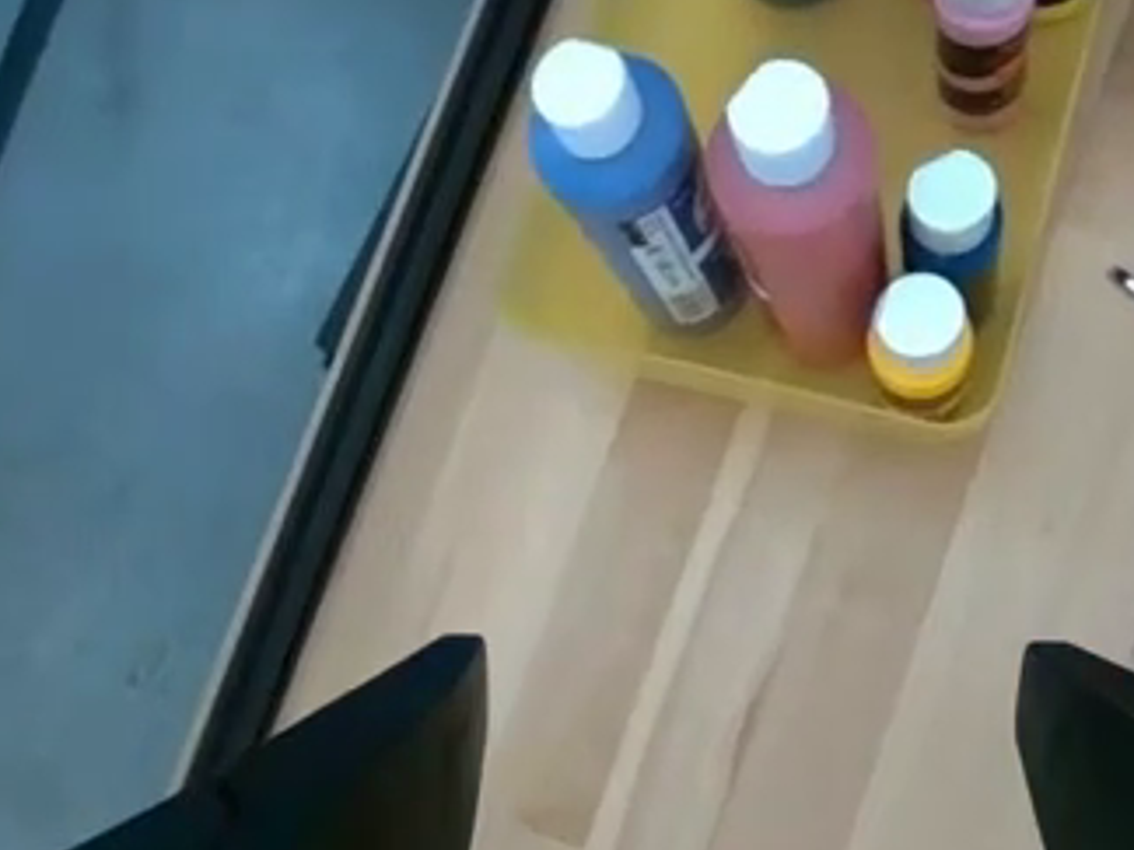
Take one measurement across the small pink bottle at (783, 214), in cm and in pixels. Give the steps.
True size ≈ 4.7 cm
Endpoints: (723, 220), (880, 206)
Size in pixels = sqrt((880 - 723)^2 + (220 - 206)^2) = 158 px
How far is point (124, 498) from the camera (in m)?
1.521
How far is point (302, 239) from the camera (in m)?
1.526
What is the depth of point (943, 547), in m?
0.430
